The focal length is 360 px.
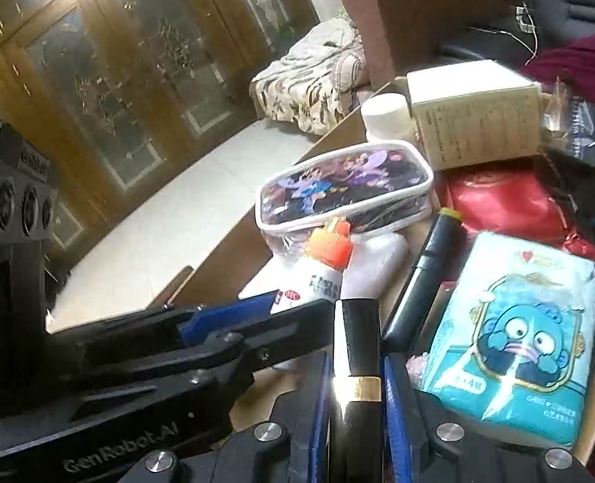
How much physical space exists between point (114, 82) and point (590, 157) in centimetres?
297.1

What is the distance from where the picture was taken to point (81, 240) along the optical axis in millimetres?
2626

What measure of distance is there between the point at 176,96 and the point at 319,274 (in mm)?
2926

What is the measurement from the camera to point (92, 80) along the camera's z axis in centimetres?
222.4

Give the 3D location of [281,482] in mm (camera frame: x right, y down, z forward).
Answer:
(-5, 51, 64)

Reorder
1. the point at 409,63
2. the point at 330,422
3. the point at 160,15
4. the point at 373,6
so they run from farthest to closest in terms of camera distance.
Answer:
the point at 160,15 > the point at 409,63 > the point at 373,6 > the point at 330,422

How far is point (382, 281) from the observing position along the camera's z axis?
165mm

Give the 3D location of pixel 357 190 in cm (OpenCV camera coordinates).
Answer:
(2.9, -2.5, 17.3)

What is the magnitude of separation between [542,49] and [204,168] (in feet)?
7.76

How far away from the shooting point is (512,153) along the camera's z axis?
0.17 meters

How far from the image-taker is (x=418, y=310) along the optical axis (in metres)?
0.13

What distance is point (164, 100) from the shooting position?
258.5cm

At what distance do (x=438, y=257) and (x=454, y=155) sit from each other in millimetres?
69

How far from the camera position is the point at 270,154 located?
232.9 centimetres

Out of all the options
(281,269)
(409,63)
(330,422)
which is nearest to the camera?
(330,422)

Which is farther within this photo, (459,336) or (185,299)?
(185,299)

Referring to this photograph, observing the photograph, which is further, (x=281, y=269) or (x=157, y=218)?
(x=157, y=218)

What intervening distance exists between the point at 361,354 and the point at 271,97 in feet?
7.79

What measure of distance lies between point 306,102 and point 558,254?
1.94 metres

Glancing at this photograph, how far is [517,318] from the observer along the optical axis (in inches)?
3.69

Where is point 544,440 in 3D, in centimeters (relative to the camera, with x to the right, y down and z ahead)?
(7.1, 5.9, 7.4)

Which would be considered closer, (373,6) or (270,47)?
(373,6)

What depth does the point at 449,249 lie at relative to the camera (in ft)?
0.48
